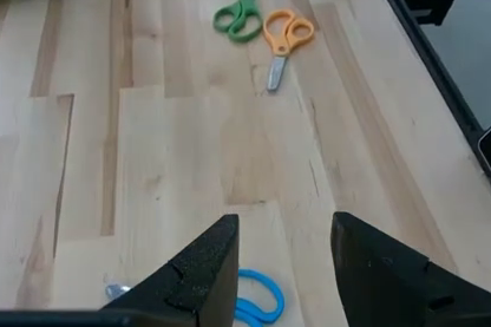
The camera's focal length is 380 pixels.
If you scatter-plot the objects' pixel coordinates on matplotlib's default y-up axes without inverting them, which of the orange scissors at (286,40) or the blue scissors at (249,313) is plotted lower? the orange scissors
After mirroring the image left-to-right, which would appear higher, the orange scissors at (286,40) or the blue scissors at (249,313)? the orange scissors
